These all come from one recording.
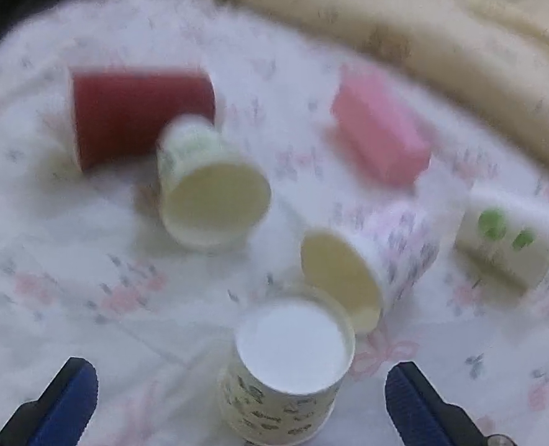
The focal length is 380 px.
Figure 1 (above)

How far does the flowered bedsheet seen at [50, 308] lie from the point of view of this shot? Roughly 0.213 m
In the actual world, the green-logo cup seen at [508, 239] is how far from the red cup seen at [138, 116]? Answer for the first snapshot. Roughly 0.293 m
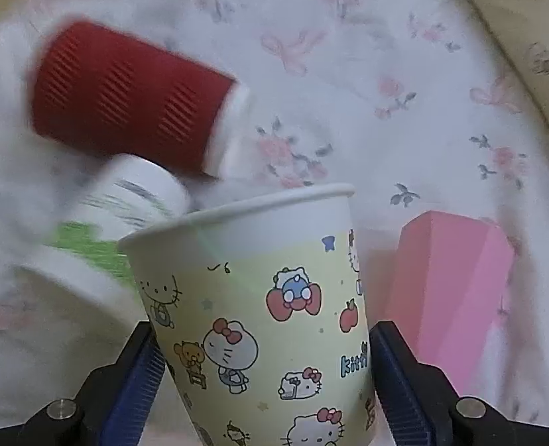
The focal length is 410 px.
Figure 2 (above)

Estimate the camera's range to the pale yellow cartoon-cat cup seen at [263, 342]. Roughly 0.088 m
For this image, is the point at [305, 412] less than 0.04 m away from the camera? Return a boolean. False
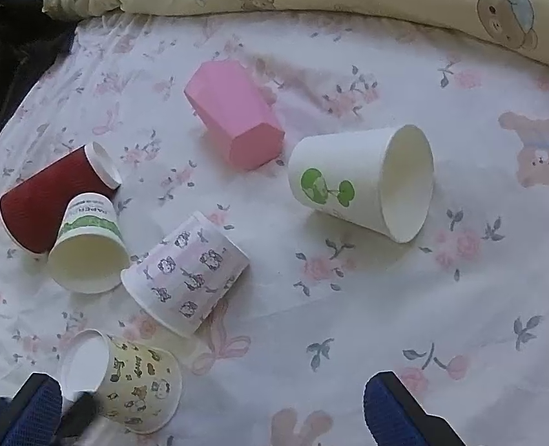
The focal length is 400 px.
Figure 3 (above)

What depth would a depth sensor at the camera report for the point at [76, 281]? Roughly 0.320 m
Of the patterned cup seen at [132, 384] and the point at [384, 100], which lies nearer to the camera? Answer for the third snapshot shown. The patterned cup seen at [132, 384]
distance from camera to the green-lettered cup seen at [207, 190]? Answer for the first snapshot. Roughly 0.231 m
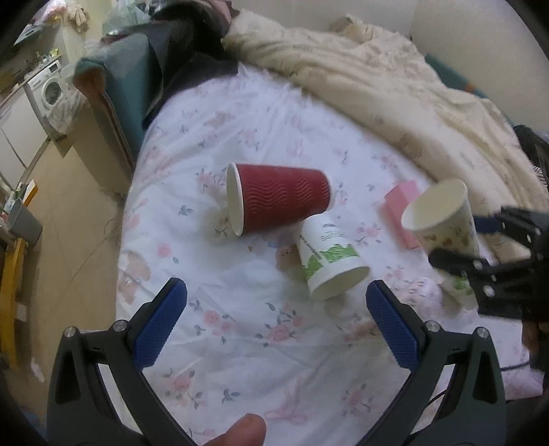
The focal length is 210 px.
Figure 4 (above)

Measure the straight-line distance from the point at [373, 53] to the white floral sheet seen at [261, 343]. Roughly 1.170 m
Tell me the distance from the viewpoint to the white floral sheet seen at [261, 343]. Roughly 0.199 m
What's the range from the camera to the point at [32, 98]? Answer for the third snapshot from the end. Roughly 0.198 m
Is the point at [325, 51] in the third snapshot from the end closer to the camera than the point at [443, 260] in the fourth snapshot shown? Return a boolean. False
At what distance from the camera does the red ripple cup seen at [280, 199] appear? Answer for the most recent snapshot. Roughly 0.228 m
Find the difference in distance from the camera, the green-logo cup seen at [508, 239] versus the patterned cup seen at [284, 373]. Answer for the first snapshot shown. Roughly 0.103 m
